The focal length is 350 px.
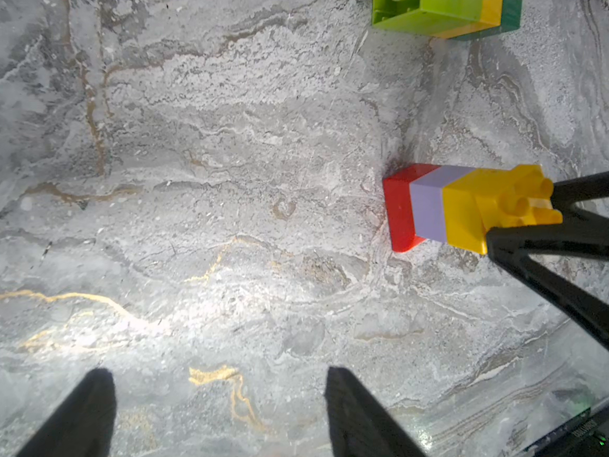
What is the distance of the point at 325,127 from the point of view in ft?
0.66

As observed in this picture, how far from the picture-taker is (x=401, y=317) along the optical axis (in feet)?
0.90

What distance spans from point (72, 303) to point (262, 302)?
9.7 centimetres

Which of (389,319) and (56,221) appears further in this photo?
(389,319)

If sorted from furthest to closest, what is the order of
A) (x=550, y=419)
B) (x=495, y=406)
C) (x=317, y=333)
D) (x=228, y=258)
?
(x=550, y=419)
(x=495, y=406)
(x=317, y=333)
(x=228, y=258)

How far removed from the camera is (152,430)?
0.570 ft

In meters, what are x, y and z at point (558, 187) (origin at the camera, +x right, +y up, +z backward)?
(0.124, 0.021, -0.213)

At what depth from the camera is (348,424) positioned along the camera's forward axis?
9.1 cm

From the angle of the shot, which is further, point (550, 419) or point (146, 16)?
point (550, 419)

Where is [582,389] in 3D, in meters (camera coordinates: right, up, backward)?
(0.284, -0.157, -0.477)

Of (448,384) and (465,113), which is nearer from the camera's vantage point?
(465,113)

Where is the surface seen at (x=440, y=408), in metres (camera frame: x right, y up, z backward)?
(0.099, -0.129, -0.323)

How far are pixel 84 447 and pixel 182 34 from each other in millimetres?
145

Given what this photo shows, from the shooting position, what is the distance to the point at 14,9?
0.10m

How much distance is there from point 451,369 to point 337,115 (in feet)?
0.72

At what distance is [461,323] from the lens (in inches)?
12.51

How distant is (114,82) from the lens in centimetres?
12.9

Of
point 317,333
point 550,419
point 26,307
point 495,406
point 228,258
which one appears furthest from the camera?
point 550,419

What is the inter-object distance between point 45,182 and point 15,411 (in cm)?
9.2

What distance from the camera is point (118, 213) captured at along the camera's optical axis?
14.1cm

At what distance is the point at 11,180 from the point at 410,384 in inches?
11.21

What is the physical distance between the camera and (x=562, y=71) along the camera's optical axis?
1.107 ft

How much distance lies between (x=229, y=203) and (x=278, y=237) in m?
0.04
